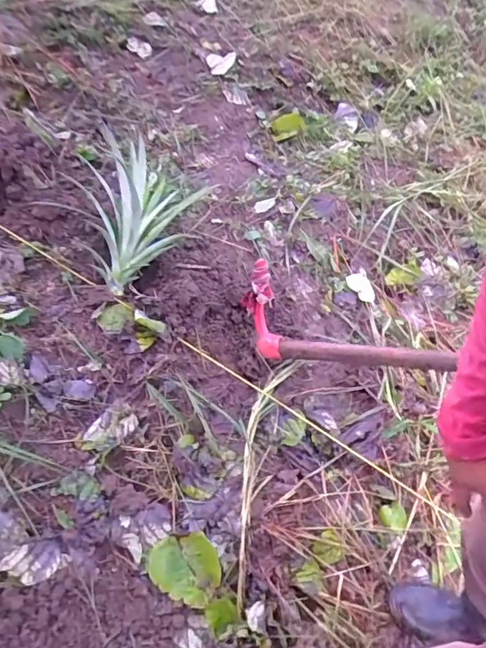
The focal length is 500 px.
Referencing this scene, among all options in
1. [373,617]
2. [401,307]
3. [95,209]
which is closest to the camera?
[373,617]

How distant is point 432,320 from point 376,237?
1.063 feet

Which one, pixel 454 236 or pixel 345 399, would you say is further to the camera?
pixel 454 236

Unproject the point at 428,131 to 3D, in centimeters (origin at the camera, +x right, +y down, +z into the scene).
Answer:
(78.4, -81.4, 211.4)

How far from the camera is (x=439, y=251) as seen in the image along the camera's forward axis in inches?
68.41

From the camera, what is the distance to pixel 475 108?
2236mm

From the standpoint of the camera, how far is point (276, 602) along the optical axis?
963mm

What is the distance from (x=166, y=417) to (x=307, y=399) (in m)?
0.365

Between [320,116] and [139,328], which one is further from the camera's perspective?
[320,116]

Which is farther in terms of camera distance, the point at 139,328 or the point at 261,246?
the point at 261,246

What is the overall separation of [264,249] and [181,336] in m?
0.420

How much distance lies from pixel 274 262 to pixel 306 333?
24.6 centimetres

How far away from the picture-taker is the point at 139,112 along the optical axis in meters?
1.659

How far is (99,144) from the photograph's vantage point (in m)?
1.543

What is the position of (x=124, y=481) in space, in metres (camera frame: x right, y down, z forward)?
(-0.240, 0.320, 1.015)

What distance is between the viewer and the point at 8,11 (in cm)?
147.1

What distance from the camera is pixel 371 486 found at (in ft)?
3.928

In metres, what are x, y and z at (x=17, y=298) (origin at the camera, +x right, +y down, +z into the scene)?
(-0.531, -0.060, 1.178)

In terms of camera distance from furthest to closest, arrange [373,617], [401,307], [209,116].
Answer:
[209,116] > [401,307] > [373,617]

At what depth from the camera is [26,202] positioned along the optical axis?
1336 mm

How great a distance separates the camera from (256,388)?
4.129ft

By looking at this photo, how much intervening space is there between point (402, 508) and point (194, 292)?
727 mm

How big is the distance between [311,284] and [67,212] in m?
0.710
